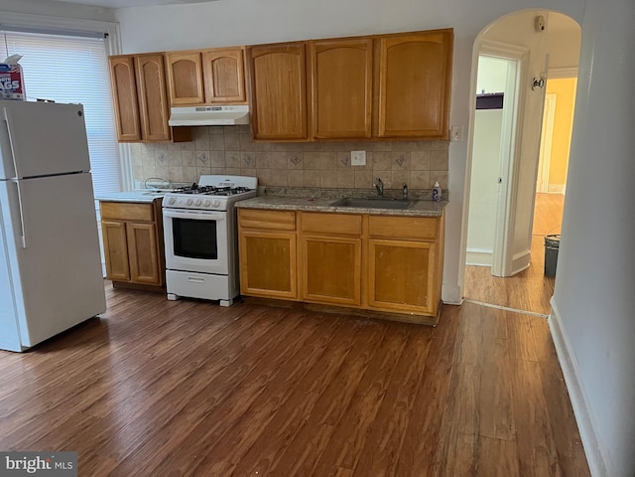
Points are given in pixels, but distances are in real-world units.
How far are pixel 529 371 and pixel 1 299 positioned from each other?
137 inches

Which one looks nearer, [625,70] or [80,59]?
[625,70]

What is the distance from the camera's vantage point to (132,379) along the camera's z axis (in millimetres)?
2840

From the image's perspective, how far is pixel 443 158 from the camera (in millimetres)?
3812

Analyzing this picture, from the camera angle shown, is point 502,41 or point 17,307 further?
point 502,41

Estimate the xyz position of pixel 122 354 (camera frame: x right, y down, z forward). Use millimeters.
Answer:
(-1321, 783, 3166)

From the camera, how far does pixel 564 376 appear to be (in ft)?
9.12

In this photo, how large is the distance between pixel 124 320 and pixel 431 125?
285 cm

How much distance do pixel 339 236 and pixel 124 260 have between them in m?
2.13

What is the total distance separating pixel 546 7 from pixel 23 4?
424 cm

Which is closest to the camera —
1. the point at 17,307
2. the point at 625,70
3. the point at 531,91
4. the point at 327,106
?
the point at 625,70

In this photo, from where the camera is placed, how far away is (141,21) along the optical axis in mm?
4520

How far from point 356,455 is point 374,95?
8.38 feet

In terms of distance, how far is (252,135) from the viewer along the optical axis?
4.01 m

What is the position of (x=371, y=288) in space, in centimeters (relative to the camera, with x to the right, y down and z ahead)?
(42, 39, 363)

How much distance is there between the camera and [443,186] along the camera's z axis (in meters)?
3.85

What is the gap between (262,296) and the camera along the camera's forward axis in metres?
4.00

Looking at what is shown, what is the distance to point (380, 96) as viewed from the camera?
3.57 meters

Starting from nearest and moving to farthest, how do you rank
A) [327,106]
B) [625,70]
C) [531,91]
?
[625,70]
[327,106]
[531,91]

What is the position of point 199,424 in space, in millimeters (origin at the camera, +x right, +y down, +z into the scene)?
(-601, 950, 2387)

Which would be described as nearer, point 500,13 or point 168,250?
point 500,13

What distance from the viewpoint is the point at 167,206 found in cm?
403

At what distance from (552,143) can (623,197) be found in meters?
9.55
